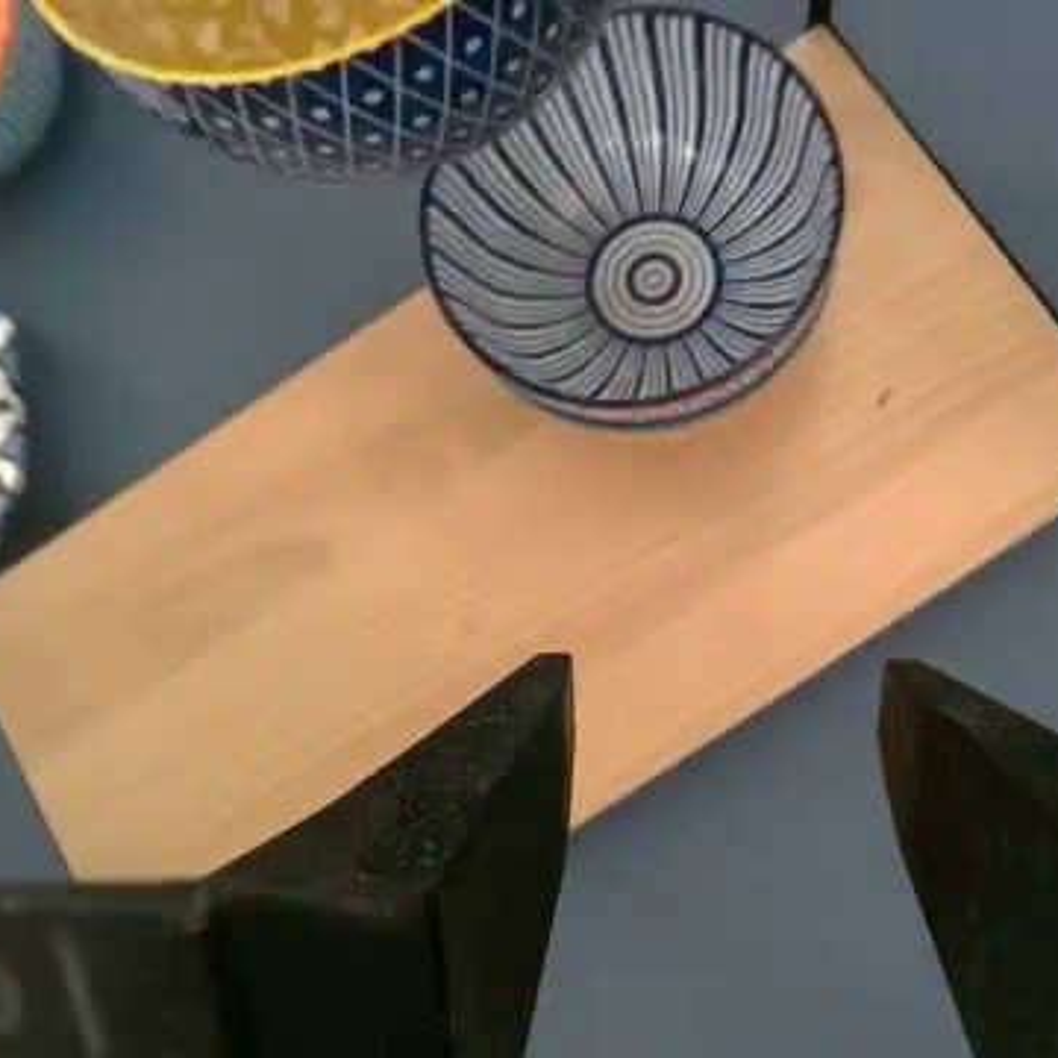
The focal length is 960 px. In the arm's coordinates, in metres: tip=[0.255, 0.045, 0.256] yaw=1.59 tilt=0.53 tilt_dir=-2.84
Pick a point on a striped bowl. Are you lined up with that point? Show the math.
Striped bowl: at (636, 224)
Going straight down, the gripper lands at: (781, 684)
Error right in the image: about -0.044 m
Error up in the image: about 0.150 m
Image right, in the arm's axes = (cos(yaw), sin(yaw)) = (cos(1.59), sin(1.59)) = (-0.019, 1.000)
Image up, in the arm's axes = (-sin(yaw), cos(yaw)) = (-1.000, -0.019)
Move = error right * image right + error up * image up = -0.044 * (-0.019, 1.000) + 0.150 * (-1.000, -0.019) = (-0.149, -0.047) m
New position = tip + move = (0.255, 0.045) + (-0.149, -0.047) = (0.106, -0.002) m
Distance to move = sqrt((-0.149)^2 + (-0.047)^2) = 0.156 m
Lined up (within 0.02 m)? 0.156 >= 0.02, so no
